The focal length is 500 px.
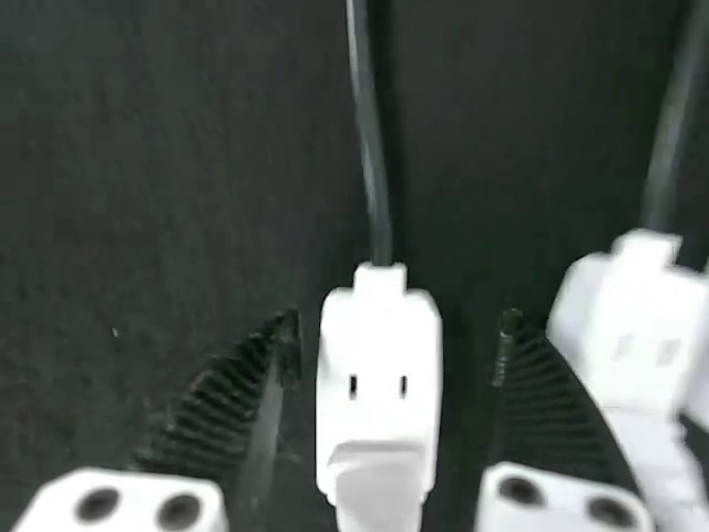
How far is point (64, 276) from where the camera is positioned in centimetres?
12.5

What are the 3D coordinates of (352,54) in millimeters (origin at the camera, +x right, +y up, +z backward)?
(1, 47, -115)

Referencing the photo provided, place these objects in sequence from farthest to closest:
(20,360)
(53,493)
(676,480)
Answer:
1. (20,360)
2. (676,480)
3. (53,493)

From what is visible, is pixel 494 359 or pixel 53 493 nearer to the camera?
pixel 53 493

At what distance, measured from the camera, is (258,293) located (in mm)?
129

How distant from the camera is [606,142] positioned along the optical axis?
0.411 feet

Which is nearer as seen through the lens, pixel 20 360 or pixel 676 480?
pixel 676 480

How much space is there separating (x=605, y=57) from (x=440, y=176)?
0.048 metres

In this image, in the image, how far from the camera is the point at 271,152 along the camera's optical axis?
12.0cm

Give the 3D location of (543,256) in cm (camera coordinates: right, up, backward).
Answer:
(5.1, 0.1, -13.1)

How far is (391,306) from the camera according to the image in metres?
0.116

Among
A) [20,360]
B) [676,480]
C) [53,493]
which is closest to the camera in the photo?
[53,493]

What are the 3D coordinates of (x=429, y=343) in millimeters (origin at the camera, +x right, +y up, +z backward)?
(18, -19, -115)

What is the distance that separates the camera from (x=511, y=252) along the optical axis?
0.130 meters

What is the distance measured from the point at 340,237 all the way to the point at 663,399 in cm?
8.7

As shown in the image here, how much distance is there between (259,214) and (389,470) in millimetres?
68

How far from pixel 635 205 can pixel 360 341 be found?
0.259 feet

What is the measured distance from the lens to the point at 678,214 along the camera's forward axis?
0.429ft

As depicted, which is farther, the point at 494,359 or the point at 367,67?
the point at 494,359

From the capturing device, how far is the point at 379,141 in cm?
12.1

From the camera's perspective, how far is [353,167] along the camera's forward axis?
12.2 cm

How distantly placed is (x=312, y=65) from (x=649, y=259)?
0.091 meters

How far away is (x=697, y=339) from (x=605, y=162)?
48 mm
